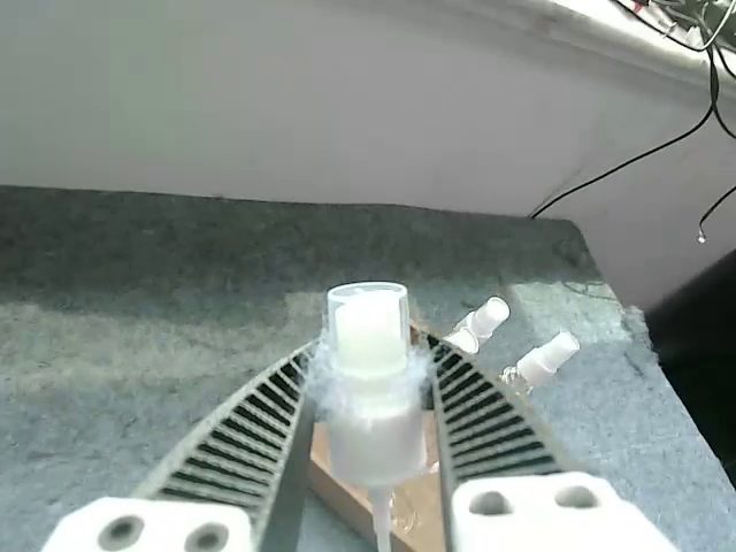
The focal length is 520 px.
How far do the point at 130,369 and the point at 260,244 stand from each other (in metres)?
0.17

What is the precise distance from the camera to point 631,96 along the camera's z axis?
1.782 feet

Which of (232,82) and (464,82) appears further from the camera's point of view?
(464,82)

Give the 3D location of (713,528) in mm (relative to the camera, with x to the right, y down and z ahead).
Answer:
(345, 253, 515)

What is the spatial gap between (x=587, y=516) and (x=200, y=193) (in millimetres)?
477

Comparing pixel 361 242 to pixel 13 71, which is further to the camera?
pixel 361 242

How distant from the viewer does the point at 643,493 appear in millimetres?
505

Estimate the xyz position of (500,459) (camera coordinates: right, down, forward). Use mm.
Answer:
(23, 32, 89)

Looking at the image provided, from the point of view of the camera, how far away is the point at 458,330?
382mm

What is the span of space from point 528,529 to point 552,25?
0.42 m

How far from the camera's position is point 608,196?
27.72 inches

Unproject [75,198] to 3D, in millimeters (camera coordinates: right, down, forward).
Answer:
(-249, -65, 444)

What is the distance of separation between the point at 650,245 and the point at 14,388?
0.90 meters

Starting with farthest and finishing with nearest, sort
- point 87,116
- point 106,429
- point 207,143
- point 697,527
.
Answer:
point 697,527 > point 207,143 > point 87,116 > point 106,429

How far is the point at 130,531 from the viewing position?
2.94 inches

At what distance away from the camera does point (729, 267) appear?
103.0cm

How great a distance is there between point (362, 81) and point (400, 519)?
35.2 cm

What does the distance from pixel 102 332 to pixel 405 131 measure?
0.32 metres

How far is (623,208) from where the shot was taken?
74.8 cm

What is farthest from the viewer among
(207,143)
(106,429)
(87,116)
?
(207,143)

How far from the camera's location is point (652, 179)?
701 millimetres

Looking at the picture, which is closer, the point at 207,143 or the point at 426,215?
the point at 207,143

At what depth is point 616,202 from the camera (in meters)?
0.73
